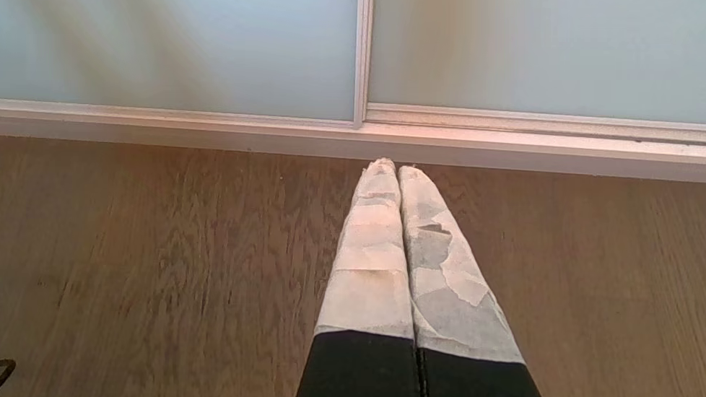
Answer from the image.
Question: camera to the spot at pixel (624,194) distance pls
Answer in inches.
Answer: 31.8

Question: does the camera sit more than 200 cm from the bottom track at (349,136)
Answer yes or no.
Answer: No.

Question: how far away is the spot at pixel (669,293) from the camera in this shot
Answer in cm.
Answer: 73.5

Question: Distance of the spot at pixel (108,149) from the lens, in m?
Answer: 0.826

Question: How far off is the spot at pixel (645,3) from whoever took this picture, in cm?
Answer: 53.2

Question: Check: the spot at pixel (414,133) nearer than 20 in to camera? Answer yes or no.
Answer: No.

